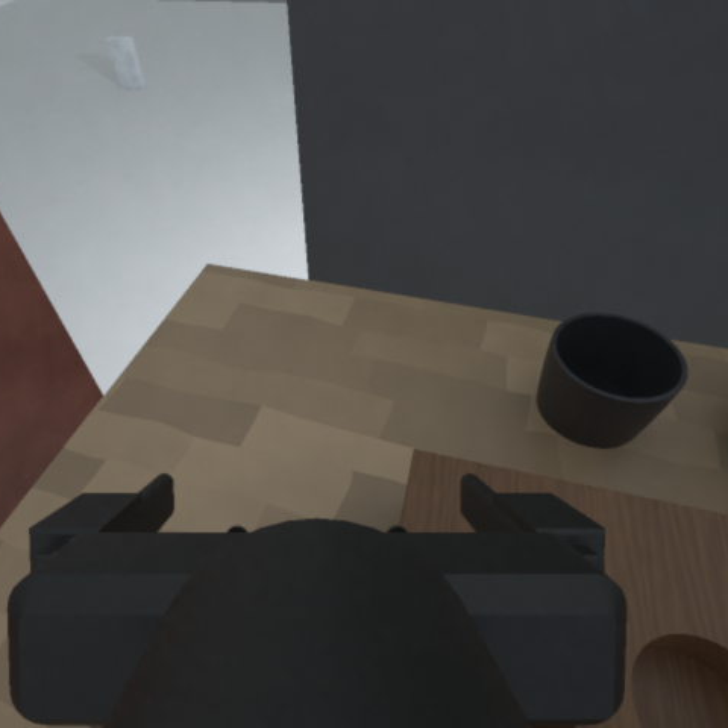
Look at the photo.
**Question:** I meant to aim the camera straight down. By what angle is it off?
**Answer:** 43°.

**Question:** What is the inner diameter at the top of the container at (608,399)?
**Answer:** 5.9 cm.

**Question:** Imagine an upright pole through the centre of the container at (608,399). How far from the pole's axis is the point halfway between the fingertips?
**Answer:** 18.1 cm.

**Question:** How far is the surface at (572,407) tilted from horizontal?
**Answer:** 85°.

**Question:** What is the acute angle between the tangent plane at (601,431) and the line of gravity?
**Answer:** 6°.

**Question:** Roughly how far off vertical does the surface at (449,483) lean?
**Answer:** 90°.

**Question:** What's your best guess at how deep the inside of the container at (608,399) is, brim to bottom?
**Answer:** 4.3 cm.

